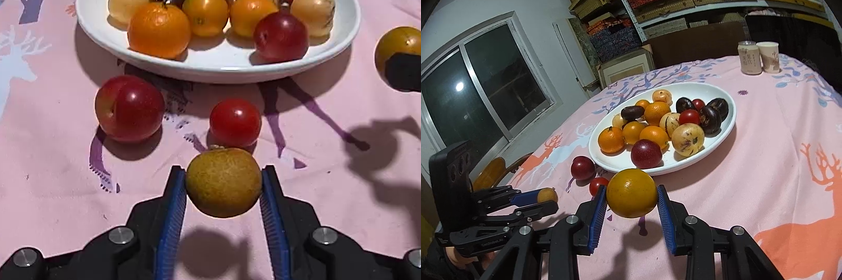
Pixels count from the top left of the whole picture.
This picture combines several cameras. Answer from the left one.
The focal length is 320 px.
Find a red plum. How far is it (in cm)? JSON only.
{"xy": [129, 109], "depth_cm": 17.0}
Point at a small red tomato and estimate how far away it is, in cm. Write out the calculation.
Position in the image: (235, 123)
Endpoints: (209, 123), (261, 123)
Apparent span = 261 - 209 = 52 px
True span ~ 3.0 cm
Distance = focal length * true span / apparent span = 320 * 3.0 / 52 = 18.5 cm
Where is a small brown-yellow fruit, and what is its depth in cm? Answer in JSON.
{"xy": [224, 183], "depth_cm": 10.7}
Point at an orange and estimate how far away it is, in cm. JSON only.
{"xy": [403, 45], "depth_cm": 14.8}
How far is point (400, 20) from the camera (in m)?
0.315
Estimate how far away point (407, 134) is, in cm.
20.3
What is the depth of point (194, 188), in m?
0.111
